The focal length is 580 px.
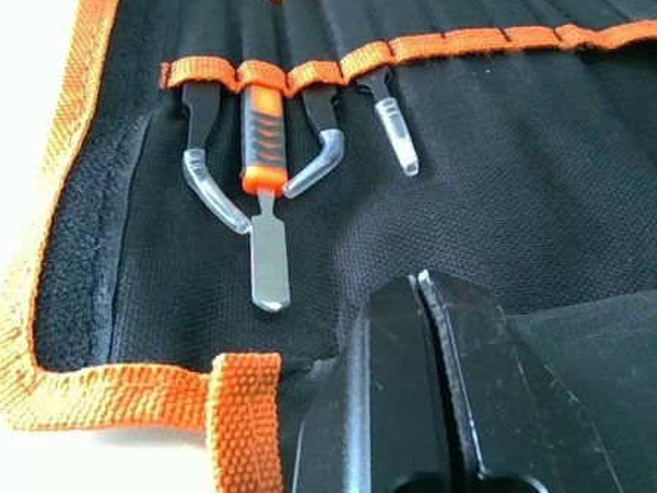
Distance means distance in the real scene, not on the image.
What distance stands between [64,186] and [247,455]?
7.1 cm

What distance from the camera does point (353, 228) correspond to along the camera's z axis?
0.120 metres

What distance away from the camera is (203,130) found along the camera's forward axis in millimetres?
136

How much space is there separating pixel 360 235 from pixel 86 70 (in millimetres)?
85

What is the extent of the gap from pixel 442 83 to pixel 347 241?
55 millimetres

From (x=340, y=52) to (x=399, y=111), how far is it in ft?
0.110

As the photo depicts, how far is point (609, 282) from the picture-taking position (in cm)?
10.5

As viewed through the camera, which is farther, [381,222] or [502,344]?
[381,222]

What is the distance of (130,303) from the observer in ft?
0.337

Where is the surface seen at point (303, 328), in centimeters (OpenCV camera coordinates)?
(-0.4, 1.5, 10.5)

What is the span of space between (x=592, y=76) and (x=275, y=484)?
12.8cm

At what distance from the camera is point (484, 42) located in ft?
0.511

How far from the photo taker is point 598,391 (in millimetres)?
90

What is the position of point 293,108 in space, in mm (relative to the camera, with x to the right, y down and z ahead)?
(-9, -36, 150)

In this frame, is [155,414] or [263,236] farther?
[263,236]

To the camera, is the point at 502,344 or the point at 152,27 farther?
the point at 152,27

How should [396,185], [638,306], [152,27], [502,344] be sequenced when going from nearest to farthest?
[502,344] → [638,306] → [396,185] → [152,27]

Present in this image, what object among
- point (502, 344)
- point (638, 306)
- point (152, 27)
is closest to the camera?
point (502, 344)

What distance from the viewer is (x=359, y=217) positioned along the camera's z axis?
0.122 m

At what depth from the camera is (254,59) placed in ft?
0.520

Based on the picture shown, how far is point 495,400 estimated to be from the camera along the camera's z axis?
63 millimetres

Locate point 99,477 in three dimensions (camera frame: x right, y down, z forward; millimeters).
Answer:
(-33, 34, 87)

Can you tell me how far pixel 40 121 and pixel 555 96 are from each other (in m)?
0.124
